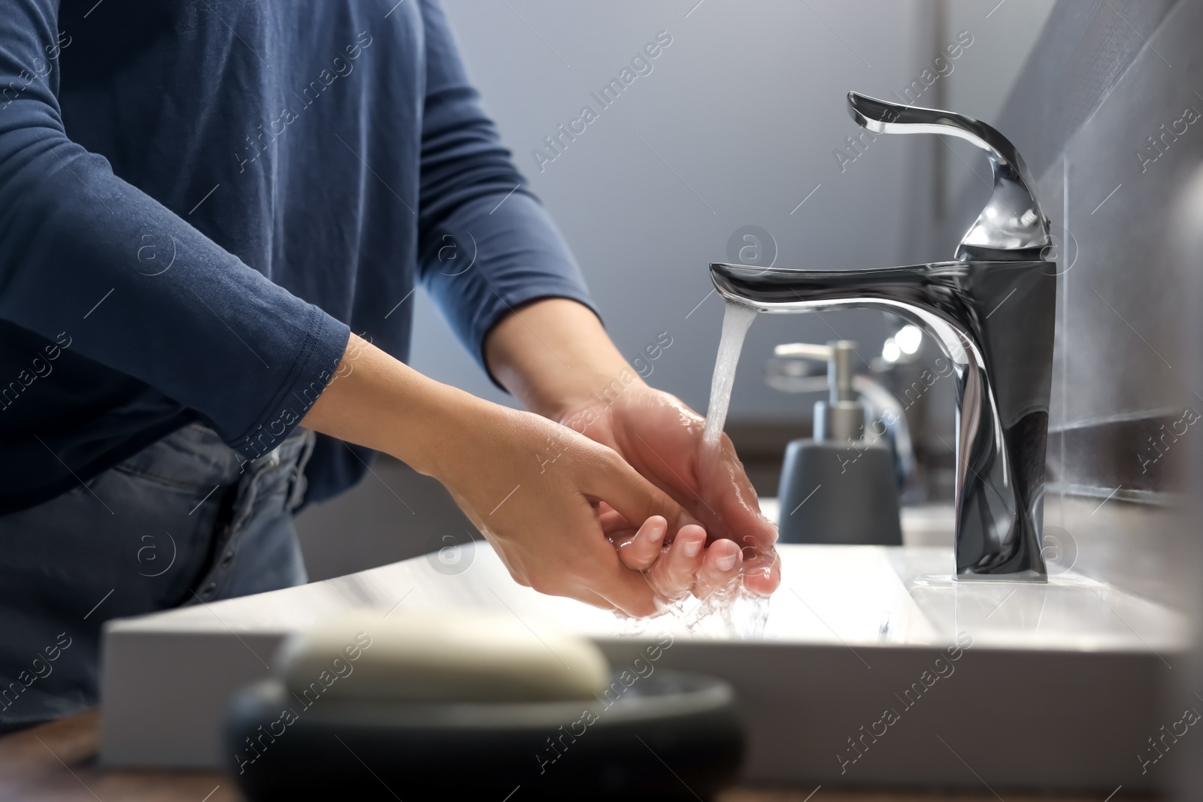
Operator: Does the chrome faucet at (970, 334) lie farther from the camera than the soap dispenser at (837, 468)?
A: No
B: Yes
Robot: A
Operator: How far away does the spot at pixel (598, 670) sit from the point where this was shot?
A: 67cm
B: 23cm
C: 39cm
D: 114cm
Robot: C
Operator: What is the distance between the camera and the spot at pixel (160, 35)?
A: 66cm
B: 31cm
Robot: A
